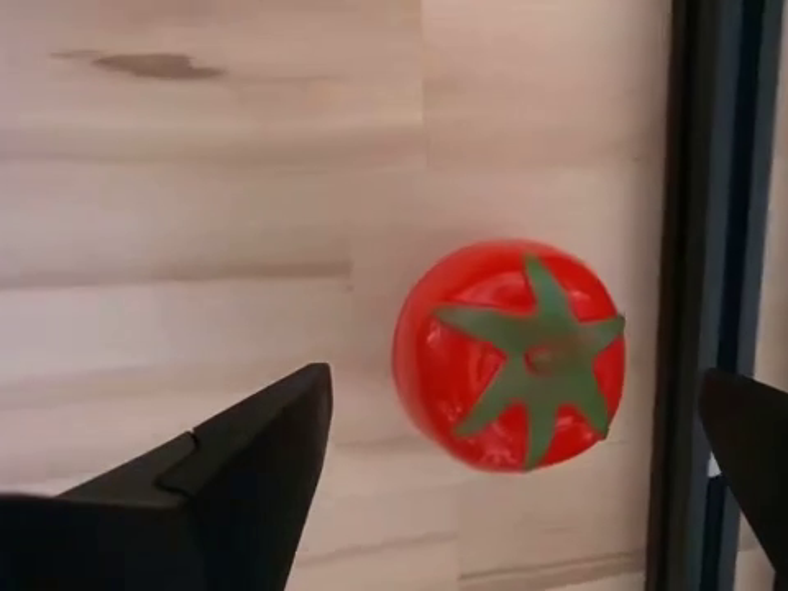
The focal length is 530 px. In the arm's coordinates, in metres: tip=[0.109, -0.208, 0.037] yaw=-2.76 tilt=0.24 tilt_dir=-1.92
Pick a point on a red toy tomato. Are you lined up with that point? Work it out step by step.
Red toy tomato: at (508, 342)
Where the gripper would land: (503, 379)
Offset right in the image ≈ 0.001 m
Offset up in the image ≈ 0.008 m
Image right, in the arm's axes = (cos(yaw), sin(yaw)) = (cos(-2.76), sin(-2.76)) = (-0.928, -0.372)
Image up, in the arm's axes = (-sin(yaw), cos(yaw)) = (0.372, -0.928)
Move = offset right * image right + offset up * image up = 0.001 * (-0.928, -0.372) + 0.008 * (0.372, -0.928) = (0.002, -0.008) m
New position = tip + move = (0.109, -0.208) + (0.002, -0.008) = (0.111, -0.216) m
Length of the move = sqrt(0.002^2 + (-0.008)^2) = 0.008 m
Lined up (within 0.02 m)? 0.008 < 0.02, so yes
